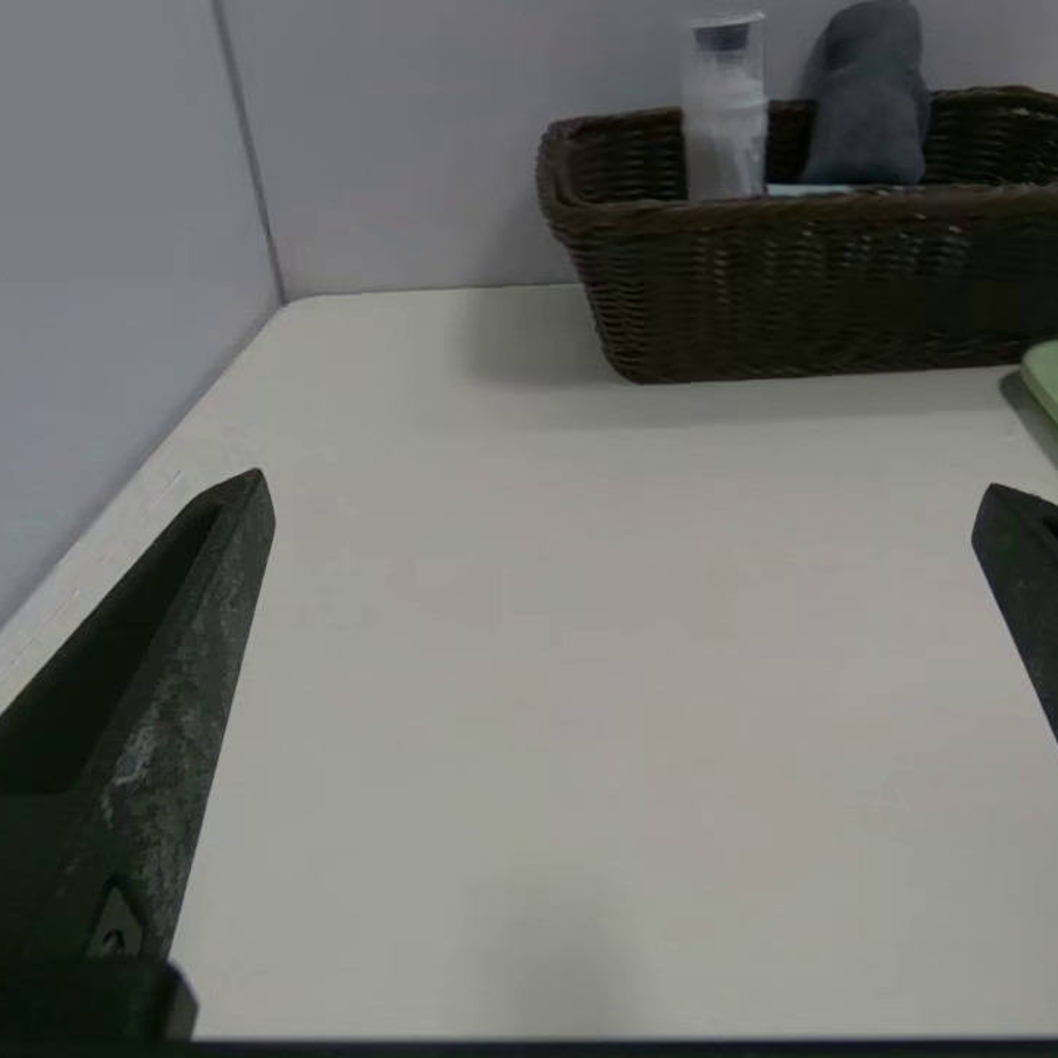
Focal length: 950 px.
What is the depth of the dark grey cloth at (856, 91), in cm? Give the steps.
True size ≈ 6.1 cm
Edge pixels: (815, 88), (929, 98)
Size in pixels = sqrt((929 - 815)^2 + (98 - 88)^2) = 114 px
Depth = focal length * true size / size in pixels = 950 * 6.1 / 114 = 50.8 cm
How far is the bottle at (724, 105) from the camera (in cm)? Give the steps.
True size ≈ 4.0 cm
Edge pixels: (682, 105), (766, 105)
Size in pixels = 766 - 682 = 84 px
Depth = focal length * true size / size in pixels = 950 * 4.0 / 84 = 45.2 cm
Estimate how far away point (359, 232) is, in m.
0.636
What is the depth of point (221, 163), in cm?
56.7
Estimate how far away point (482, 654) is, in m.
0.322
